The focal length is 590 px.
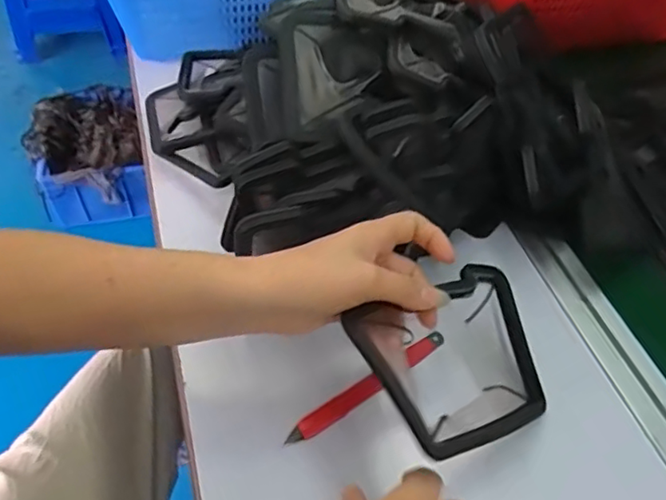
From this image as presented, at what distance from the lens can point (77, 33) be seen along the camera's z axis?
6.873 ft

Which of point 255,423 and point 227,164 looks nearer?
point 255,423

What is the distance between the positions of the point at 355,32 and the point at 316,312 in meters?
0.24

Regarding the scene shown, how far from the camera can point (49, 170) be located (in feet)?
4.83

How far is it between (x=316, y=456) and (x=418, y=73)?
306 mm

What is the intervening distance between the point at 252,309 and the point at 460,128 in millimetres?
204

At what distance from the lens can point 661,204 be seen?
0.53m

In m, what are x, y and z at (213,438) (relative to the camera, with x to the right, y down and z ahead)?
(-0.089, 0.140, 0.442)

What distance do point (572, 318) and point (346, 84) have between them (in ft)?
0.84

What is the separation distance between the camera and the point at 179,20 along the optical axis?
25.06 inches

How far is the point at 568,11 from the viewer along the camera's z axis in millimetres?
687

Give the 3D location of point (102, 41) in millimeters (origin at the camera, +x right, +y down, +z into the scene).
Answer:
(-819, -740, 2111)

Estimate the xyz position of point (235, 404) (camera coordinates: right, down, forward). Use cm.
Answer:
(-7.4, 11.6, 44.6)

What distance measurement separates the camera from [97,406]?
67.9 centimetres

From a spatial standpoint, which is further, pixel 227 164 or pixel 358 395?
pixel 227 164

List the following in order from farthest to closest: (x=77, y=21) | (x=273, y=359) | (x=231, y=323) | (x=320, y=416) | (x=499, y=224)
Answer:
(x=77, y=21) → (x=499, y=224) → (x=273, y=359) → (x=320, y=416) → (x=231, y=323)

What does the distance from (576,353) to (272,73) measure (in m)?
0.32

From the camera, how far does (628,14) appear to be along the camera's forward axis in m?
0.72

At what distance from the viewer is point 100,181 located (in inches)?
57.01

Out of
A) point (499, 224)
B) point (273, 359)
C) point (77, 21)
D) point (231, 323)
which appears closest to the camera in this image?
point (231, 323)

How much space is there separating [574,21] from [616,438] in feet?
1.68

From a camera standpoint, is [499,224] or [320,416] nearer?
[320,416]

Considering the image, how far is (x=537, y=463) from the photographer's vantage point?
386 millimetres
